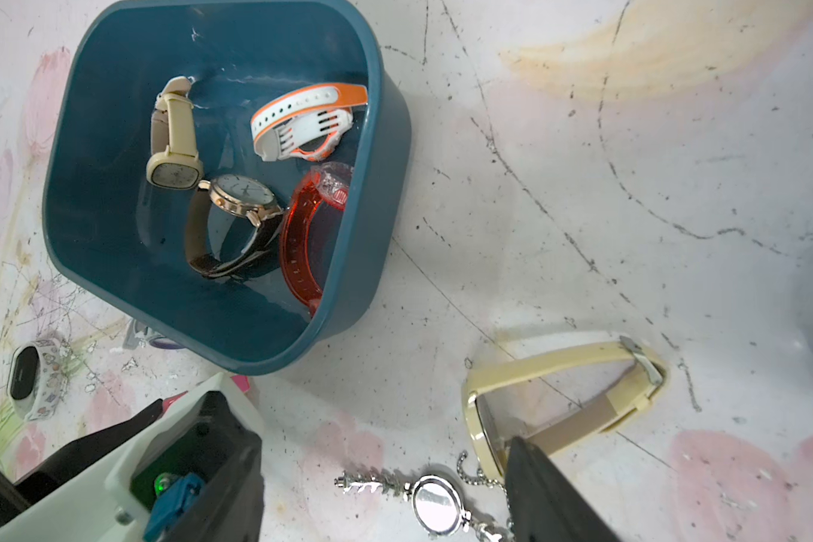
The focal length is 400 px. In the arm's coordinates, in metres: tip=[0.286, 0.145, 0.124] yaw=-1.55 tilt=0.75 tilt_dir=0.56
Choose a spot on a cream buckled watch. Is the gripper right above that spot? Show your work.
Cream buckled watch: at (632, 393)
Where the gripper would land: (466, 403)
Error right in the picture ≈ 0.060 m
Error up in the picture ≈ 0.006 m
Picture right, in the arm's axes = (cos(yaw), sin(yaw)) = (cos(-1.55), sin(-1.55)) = (0.021, -1.000)
Picture up, in the arm's axes = (-sin(yaw), cos(yaw)) = (1.000, 0.021)
Move = error right × picture right + error up × picture up = 0.060 × (0.021, -1.000) + 0.006 × (1.000, 0.021) = (0.007, -0.060) m
Goal = tip + move = (0.286, 0.145) + (0.007, -0.060) = (0.293, 0.085) m
Distance to move = √(0.007² + (-0.060)²) = 0.060 m
Lined up (within 0.02 m)? 0.060 ≥ 0.02, so no
